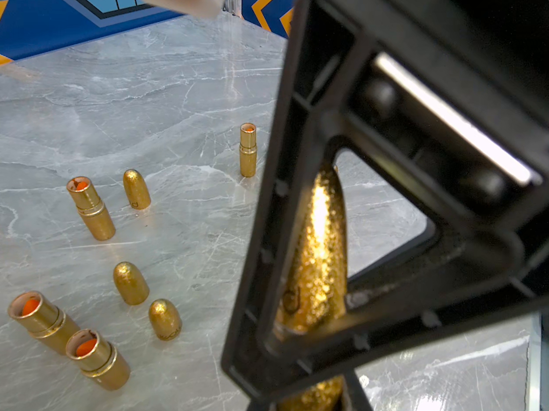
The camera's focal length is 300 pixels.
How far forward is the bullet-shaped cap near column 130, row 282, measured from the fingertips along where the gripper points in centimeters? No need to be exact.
~11 cm.
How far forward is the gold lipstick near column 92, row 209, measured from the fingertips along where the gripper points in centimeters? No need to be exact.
~16 cm.
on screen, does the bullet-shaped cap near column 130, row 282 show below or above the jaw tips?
Above.
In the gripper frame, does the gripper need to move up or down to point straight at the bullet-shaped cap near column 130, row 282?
Down.
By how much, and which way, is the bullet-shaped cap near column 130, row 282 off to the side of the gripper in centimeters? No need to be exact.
Left by 13 cm.
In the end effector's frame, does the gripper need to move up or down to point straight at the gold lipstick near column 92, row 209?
Down.
